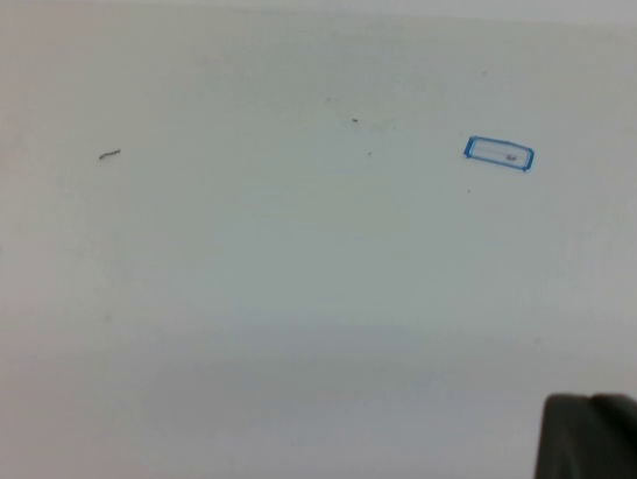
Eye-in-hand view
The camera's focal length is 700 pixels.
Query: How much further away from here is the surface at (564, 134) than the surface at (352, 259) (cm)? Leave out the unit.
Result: 5.8
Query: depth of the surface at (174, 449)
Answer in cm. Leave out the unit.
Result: 26.2
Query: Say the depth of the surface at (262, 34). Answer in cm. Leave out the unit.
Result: 48.3
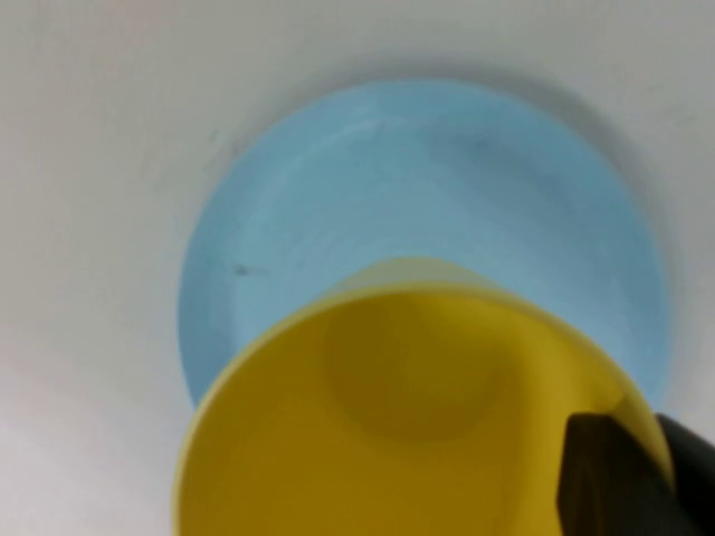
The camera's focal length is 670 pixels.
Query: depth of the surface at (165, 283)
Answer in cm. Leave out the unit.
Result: 31.0
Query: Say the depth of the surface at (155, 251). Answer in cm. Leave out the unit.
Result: 31.1
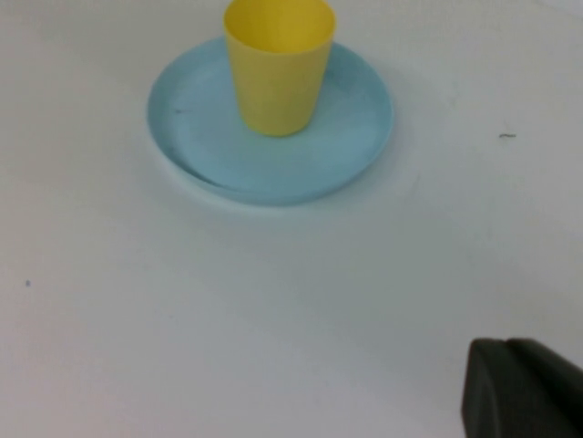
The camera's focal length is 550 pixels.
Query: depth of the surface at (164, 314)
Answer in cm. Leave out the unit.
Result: 33.4
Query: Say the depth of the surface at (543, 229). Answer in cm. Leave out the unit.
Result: 37.1
